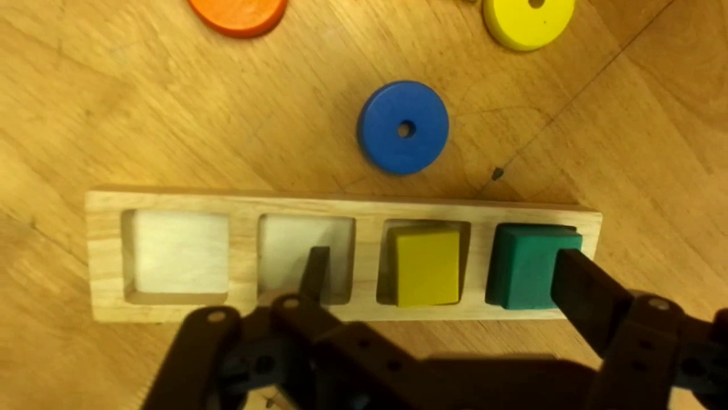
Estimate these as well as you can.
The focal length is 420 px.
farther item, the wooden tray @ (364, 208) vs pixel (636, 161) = pixel (636, 161)
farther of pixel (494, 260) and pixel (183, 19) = pixel (494, 260)
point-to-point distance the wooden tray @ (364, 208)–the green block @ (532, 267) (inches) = 2.9
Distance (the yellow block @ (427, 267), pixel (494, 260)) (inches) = 1.3
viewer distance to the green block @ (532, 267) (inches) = 6.9
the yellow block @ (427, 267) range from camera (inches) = 6.7
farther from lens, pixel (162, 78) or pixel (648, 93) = pixel (648, 93)
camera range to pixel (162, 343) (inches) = 7.2
